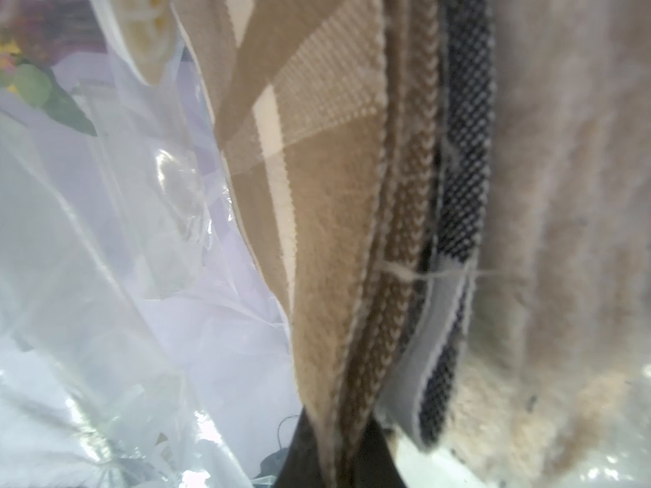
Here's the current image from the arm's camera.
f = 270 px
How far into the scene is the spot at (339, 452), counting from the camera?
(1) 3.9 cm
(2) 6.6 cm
2
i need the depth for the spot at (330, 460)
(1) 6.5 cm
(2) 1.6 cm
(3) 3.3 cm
1
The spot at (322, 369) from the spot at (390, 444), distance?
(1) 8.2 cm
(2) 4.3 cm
2
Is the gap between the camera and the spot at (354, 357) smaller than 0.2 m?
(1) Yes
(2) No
1
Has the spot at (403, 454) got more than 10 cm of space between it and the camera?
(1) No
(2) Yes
2
